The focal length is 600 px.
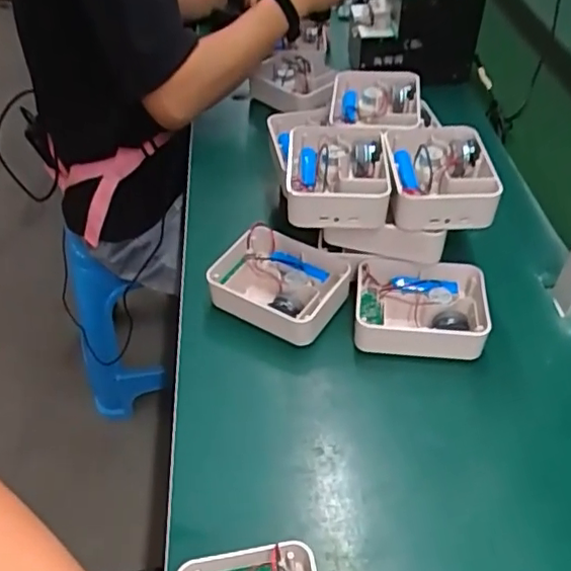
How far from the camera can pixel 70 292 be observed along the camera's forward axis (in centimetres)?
117.3

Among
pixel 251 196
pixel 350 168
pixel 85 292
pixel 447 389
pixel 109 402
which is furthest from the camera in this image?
pixel 109 402

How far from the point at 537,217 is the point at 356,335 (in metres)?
0.322

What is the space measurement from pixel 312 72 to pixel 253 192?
0.248 m

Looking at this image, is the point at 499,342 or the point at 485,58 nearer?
the point at 499,342

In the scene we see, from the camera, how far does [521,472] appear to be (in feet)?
1.660

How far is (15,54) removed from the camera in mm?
1925

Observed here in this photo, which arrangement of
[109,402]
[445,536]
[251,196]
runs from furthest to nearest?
[109,402] → [251,196] → [445,536]

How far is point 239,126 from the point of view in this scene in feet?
3.098

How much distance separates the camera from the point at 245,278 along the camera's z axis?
2.082ft

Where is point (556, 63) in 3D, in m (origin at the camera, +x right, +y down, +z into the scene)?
(0.423, -0.345, 0.953)

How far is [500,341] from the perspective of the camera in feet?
1.947

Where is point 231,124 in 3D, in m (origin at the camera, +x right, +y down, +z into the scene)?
(-0.083, -0.246, 0.938)

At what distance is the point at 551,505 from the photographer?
48.9 centimetres

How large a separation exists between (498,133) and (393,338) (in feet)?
1.539

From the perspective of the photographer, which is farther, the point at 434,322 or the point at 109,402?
the point at 109,402

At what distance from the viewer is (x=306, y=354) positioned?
600 mm

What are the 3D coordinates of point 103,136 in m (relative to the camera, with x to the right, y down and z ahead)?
(-0.275, -0.225, 0.930)

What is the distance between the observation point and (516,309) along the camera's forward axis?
62.3 centimetres

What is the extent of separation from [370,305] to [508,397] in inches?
6.45

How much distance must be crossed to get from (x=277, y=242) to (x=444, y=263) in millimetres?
180

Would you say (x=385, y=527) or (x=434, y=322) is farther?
(x=434, y=322)

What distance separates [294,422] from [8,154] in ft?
2.685
